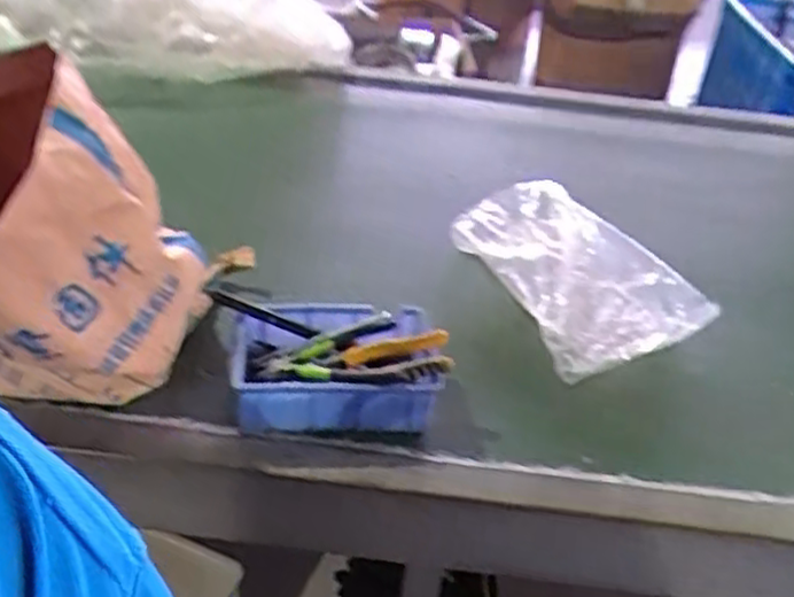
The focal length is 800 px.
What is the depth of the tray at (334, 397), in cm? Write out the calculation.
Opposite edges: (230, 374), (444, 374)
Physical size ≈ 21.4 cm
Apparent size = 444 - 230 = 214 px
Depth = focal length · physical size / apparent size = 800 · 21.4 / 214 = 80.0 cm
